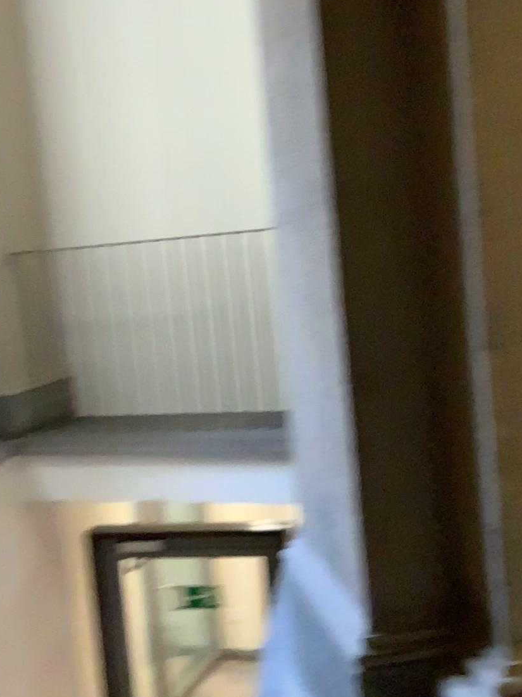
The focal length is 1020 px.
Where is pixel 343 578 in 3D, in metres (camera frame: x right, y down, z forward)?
(0.15, 0.43, 1.91)

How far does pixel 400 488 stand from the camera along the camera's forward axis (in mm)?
1850

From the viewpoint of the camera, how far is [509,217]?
164cm

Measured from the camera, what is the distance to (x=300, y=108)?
1.82 m

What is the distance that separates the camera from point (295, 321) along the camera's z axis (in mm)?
2050

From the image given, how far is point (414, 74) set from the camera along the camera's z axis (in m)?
1.75

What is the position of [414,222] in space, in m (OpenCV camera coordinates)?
(0.27, -0.22, 1.79)

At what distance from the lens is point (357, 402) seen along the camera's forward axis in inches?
71.0

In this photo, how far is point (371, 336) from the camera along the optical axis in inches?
70.8

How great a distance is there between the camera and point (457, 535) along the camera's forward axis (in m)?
1.82

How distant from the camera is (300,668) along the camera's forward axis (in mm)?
2131

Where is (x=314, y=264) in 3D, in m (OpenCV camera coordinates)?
(0.10, -0.16, 1.88)
